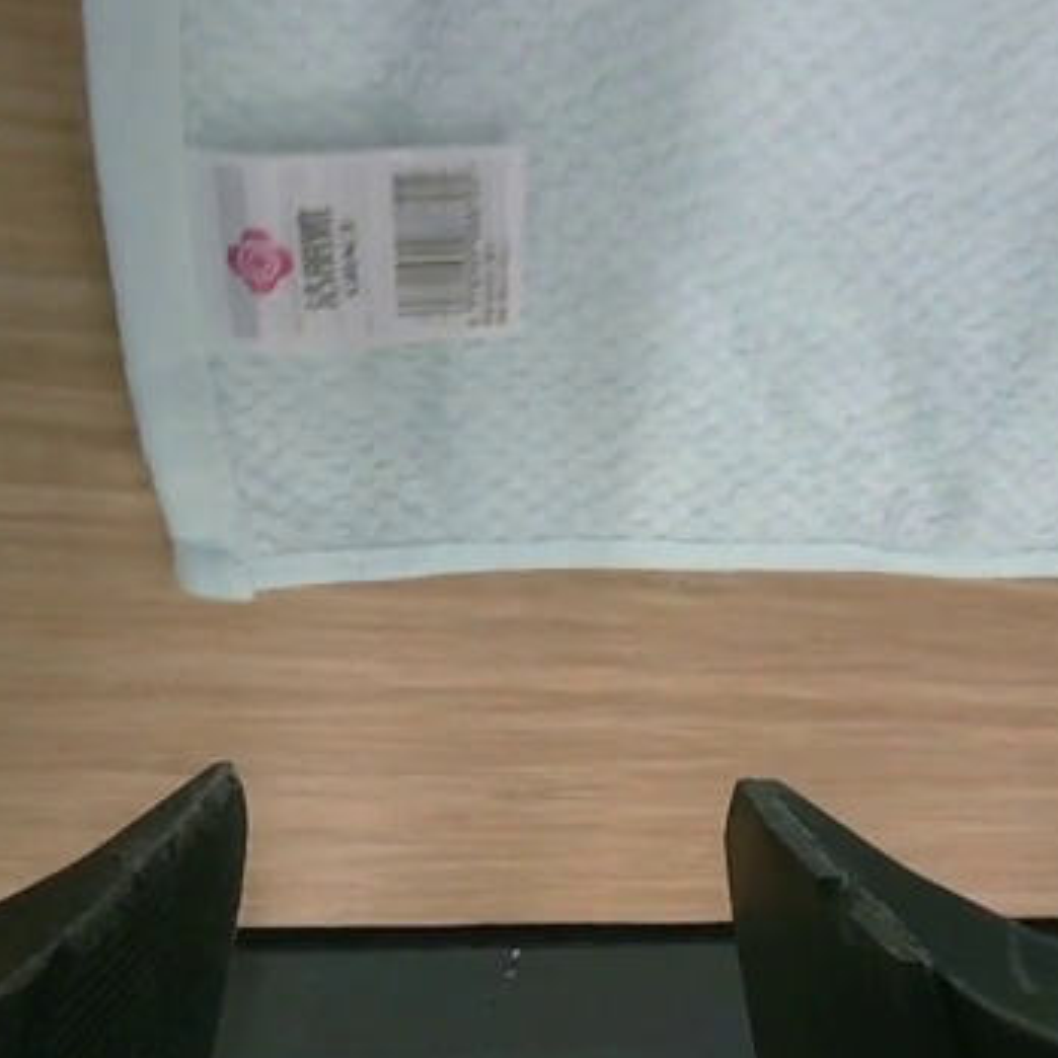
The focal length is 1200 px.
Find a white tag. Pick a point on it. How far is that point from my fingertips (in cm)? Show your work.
Where the fingertips would meet: at (495, 806), depth ≈ 14.9 cm
White tag: at (326, 250), depth ≈ 18.3 cm
Forward = object depth − fingertip depth = 18.3 − 14.9 = 3.4 cm
Right of the fingertips ≈ -2.7 cm
Down from the fingertips ≈ -8.1 cm
Distance = √(forward² + right² + down²) = √(3.4² + (-2.7)² + (-8.1)²) = 9.2 cm
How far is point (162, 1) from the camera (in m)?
0.16
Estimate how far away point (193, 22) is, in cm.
16.3
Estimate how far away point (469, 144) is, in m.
0.18
